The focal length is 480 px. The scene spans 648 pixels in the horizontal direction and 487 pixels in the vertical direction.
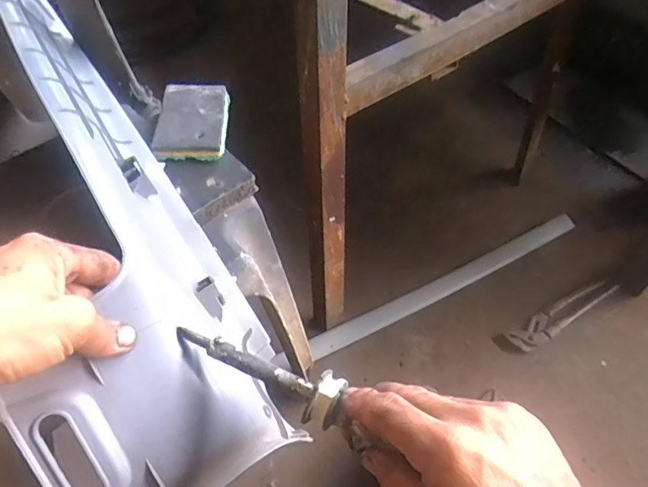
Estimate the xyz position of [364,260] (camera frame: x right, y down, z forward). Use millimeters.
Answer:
(77, 32, 911)

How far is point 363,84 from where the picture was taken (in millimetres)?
559

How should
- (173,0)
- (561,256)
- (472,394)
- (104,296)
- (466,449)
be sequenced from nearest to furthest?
(466,449), (104,296), (472,394), (561,256), (173,0)

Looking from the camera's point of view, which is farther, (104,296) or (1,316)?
(104,296)

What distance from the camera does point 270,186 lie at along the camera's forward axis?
1754 mm

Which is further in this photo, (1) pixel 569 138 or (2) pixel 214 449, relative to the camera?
(1) pixel 569 138

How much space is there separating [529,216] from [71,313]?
0.894 metres

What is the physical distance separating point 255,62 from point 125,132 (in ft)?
3.648

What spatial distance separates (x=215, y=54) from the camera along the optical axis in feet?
5.038

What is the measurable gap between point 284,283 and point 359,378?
278 millimetres

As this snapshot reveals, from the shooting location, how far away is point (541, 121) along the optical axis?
3.114ft

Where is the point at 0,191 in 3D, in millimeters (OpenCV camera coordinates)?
(-370, -59, 561)

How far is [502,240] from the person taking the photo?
972mm

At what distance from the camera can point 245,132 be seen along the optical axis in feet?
5.480

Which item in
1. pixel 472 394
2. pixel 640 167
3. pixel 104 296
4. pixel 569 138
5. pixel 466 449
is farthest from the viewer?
pixel 640 167

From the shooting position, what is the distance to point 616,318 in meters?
0.820

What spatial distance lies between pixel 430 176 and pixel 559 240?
27.9 centimetres

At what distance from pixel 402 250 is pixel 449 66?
0.422m

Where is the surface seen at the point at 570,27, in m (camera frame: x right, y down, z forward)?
(0.452, -0.394, 0.882)

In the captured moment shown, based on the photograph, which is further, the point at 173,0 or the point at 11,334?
the point at 173,0

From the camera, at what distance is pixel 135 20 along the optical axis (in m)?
1.552

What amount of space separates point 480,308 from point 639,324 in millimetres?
270

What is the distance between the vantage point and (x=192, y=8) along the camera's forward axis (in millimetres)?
1475
